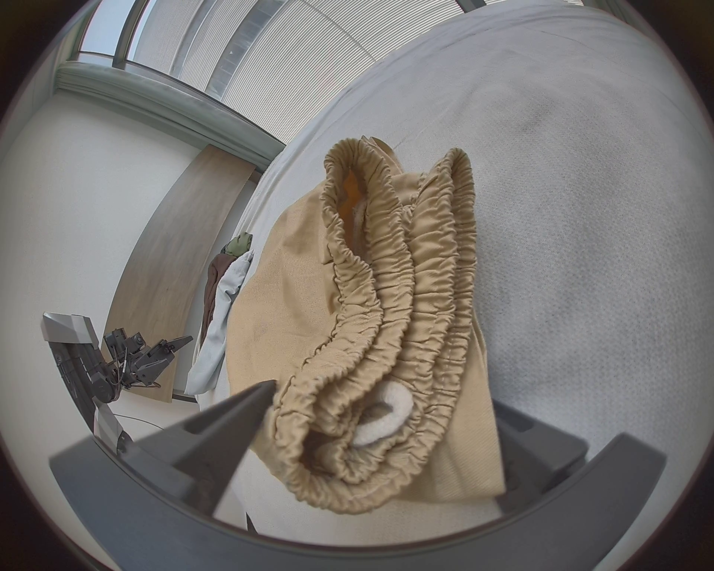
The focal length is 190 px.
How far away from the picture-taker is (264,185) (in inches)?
34.13

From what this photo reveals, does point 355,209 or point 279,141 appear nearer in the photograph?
point 355,209

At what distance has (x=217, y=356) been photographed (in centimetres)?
35.5

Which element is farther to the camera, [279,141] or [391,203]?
[279,141]

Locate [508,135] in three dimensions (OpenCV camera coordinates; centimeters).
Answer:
(9.2, -9.1, 7.8)

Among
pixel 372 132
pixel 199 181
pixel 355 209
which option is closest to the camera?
pixel 355 209

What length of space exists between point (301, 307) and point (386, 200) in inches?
3.61

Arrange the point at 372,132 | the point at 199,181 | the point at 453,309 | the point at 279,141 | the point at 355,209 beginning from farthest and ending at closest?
1. the point at 279,141
2. the point at 199,181
3. the point at 372,132
4. the point at 355,209
5. the point at 453,309

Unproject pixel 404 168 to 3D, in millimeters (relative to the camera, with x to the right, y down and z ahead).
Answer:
(39, -95, 138)

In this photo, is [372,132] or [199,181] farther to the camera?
[199,181]

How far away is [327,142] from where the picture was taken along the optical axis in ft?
1.087

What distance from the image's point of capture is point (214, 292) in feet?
1.490

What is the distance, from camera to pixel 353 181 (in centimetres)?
8.6

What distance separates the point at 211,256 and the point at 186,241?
6.07 inches

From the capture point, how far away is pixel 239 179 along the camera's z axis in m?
1.056

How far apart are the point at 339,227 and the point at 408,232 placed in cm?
3.1

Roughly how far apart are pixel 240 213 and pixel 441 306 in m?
1.344

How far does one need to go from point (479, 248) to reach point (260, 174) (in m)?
1.571

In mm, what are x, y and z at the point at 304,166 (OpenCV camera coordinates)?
(-113, -263, 377)

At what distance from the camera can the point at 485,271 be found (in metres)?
0.076

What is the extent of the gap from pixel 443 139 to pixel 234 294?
48.9cm

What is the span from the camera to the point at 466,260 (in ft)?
0.249

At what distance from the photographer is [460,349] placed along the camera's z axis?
66 mm
